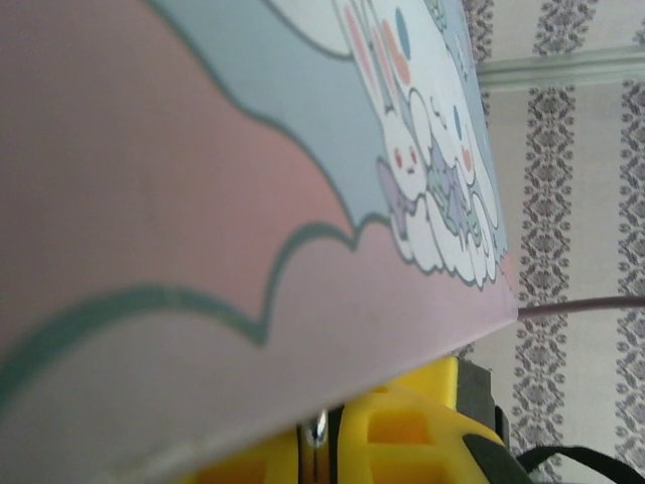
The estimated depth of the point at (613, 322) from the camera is 23.0 inches.
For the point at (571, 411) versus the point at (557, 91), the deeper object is the point at (557, 91).
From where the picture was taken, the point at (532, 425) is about 23.6 inches away.
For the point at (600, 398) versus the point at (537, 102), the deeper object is the point at (537, 102).
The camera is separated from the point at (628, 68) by 24.7 inches.
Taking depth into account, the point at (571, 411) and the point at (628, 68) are 21.5 inches apart.
